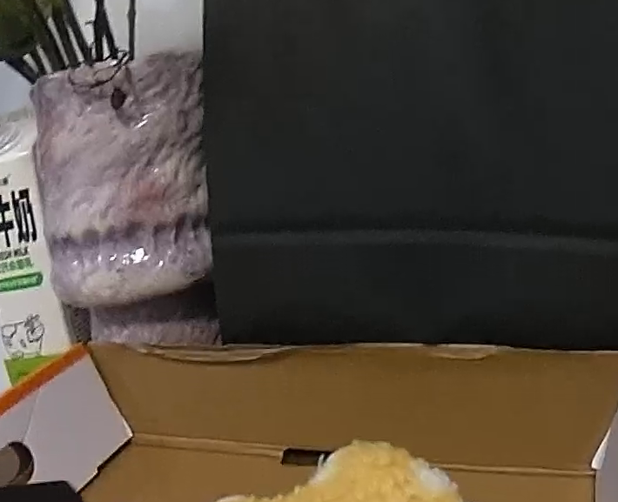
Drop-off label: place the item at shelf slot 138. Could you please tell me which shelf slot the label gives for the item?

Shelf slot 138

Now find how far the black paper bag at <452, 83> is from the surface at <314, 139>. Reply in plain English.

Measured in 3D, the distance from the surface at <314, 139> to the black paper bag at <452, 83> is 3.0 inches.

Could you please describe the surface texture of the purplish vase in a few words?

Bumpy and glossy

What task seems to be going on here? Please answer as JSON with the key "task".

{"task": "handling a yellow, crumbly-looking item at an open cardboard box"}

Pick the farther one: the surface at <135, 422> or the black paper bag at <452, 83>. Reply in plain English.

Seen from the camera, of the surface at <135, 422> and the black paper bag at <452, 83> the further one is the surface at <135, 422>.

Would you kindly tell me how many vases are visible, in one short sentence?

There is one vase visible.

